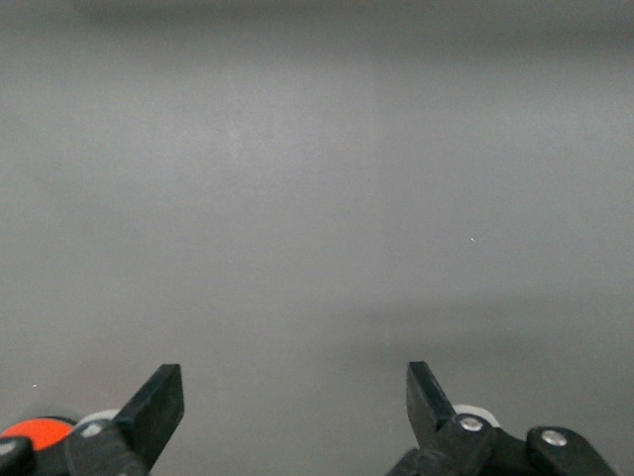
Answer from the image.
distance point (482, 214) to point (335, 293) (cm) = 25.2
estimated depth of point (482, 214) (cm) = 57.5
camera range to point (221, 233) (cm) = 58.2
